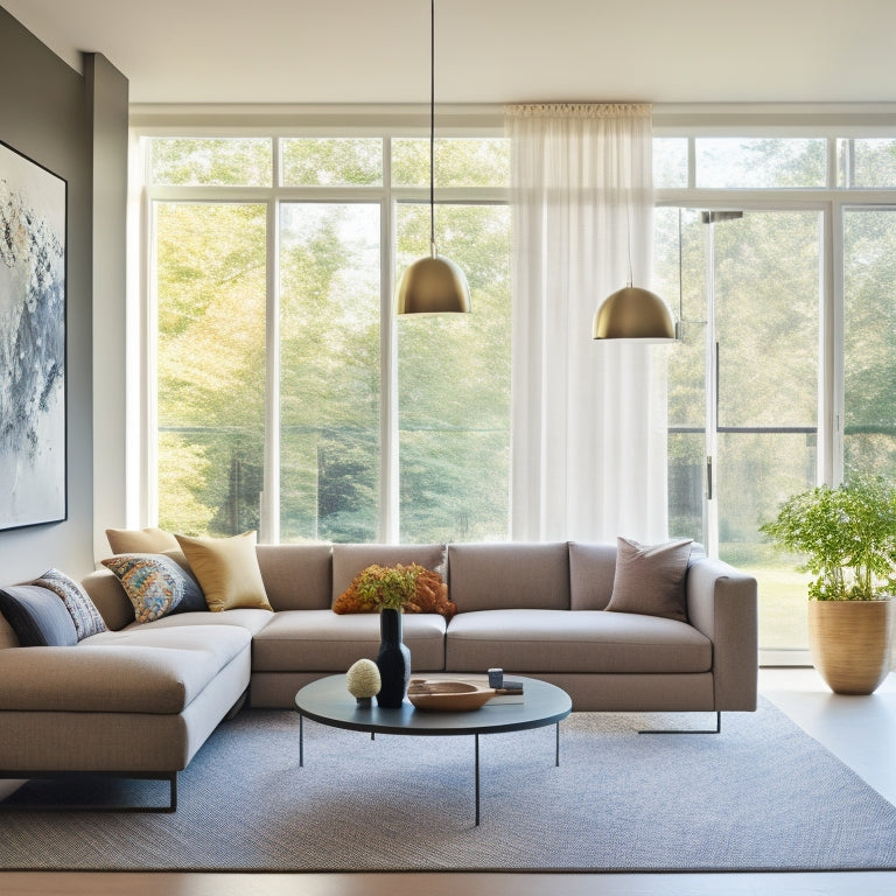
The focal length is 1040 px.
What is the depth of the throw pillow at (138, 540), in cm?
527.0
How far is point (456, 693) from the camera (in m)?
3.723
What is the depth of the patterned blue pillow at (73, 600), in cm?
434.8
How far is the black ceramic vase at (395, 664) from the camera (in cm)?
386.9
